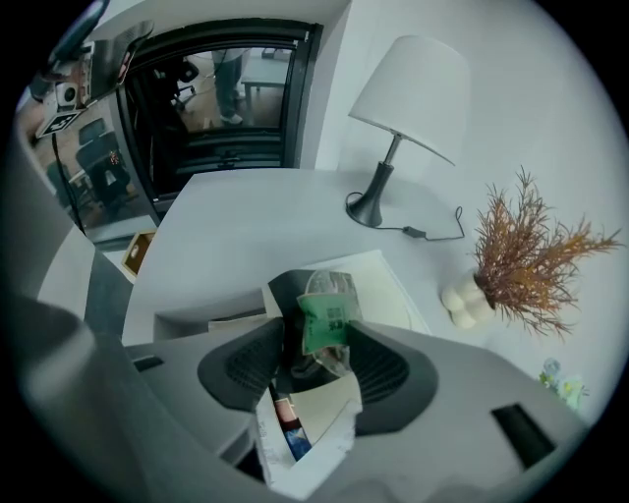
nearer the camera? the spot at <388, 285> or the green label at <326, 319>

The green label.

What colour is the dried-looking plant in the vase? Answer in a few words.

Reddish brown

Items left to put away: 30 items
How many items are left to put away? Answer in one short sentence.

There are 30 items left to put away.

What's the z-distance of point <245, 147> from the camera?

Around 96.2 cm.

Find the depth of point <351, 131>.

Around 41.0 cm.

The spot at <388, 285> is how far from point <384, 302>?

Around 2.0 cm.

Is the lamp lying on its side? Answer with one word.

No

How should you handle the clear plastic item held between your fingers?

Grip it gently and steadily so the thin plastic isn't crushed or dropped.

